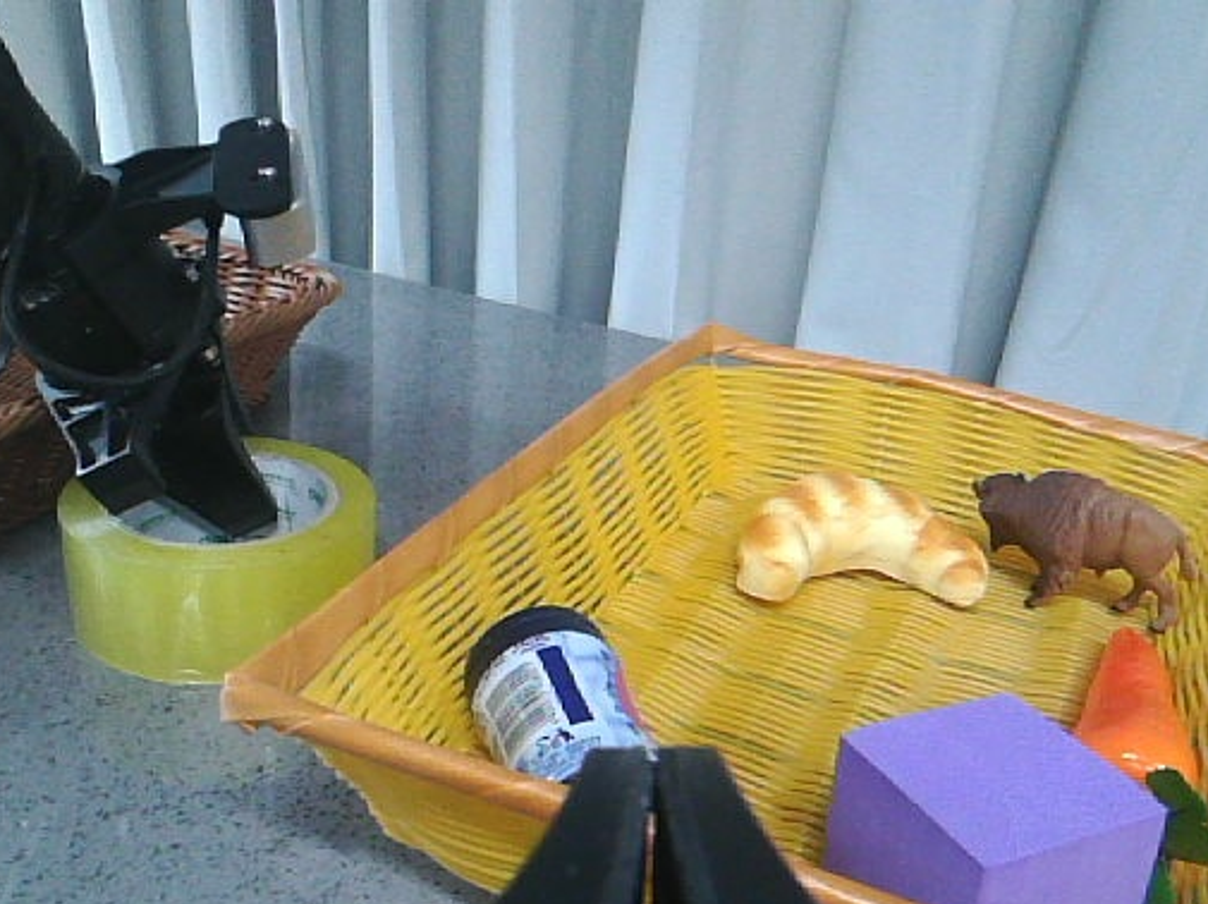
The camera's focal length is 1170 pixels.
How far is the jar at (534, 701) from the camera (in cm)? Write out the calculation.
Physical size ≈ 4.2 cm
Endpoints: (478, 726), (620, 663)
Size in the image = sqrt((620 - 478)^2 + (726 - 663)^2) = 155 px
Depth = focal length * physical size / size in the image = 1170 * 4.2 / 155 = 31.7 cm
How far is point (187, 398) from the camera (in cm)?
37.1
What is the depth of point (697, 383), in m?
0.498
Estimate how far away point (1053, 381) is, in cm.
61.8
